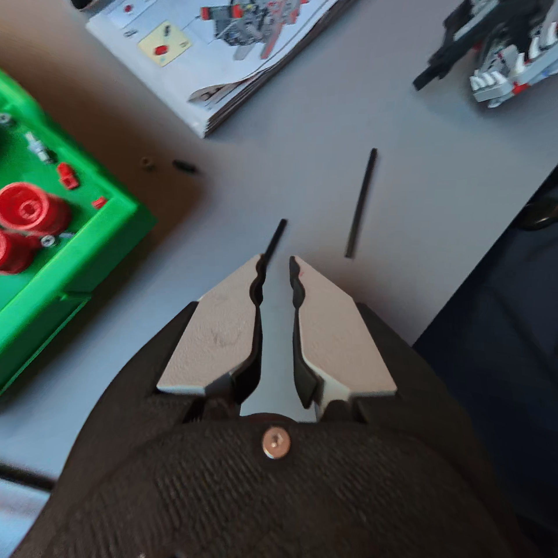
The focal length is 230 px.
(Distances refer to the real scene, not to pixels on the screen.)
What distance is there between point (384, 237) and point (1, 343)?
24.7 centimetres

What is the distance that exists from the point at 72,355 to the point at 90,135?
0.164 metres

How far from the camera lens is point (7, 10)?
7.09 inches

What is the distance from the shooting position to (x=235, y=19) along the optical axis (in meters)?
0.189

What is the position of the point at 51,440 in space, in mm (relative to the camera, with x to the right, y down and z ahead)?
(-155, 110, 160)

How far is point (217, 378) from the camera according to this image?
0.066 meters

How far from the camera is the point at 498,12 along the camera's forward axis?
0.453 ft

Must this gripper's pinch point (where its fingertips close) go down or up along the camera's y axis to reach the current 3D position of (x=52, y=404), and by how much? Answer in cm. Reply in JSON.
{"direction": "down", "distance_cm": 10.2}

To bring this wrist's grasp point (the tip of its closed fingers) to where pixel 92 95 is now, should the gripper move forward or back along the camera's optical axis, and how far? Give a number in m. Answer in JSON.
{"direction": "forward", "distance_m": 0.029}

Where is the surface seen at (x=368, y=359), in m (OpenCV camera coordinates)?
(0.027, 0.025, 0.072)

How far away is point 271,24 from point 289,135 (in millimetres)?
88

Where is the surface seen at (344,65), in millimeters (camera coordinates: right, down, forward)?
(57, -184, 202)

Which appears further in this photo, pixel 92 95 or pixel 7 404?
pixel 92 95

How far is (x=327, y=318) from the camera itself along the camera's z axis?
8.7 cm

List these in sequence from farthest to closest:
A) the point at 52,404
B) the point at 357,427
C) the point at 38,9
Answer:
1. the point at 38,9
2. the point at 52,404
3. the point at 357,427

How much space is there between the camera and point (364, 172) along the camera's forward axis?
19.6cm

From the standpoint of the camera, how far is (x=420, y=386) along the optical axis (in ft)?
0.212

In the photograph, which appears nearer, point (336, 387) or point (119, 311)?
point (336, 387)

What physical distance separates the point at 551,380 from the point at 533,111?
0.774 feet

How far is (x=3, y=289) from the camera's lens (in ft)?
0.531

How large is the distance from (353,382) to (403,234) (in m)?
0.167

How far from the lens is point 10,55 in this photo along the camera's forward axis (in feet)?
0.583

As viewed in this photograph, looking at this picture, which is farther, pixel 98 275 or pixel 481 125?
pixel 481 125

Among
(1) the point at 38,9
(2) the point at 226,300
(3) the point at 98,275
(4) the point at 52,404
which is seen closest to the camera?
(2) the point at 226,300

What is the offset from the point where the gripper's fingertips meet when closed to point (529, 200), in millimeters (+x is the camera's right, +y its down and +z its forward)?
(227, -56, 60)

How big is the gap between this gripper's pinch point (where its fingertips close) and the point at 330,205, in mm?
73

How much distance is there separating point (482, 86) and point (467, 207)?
9.1 centimetres
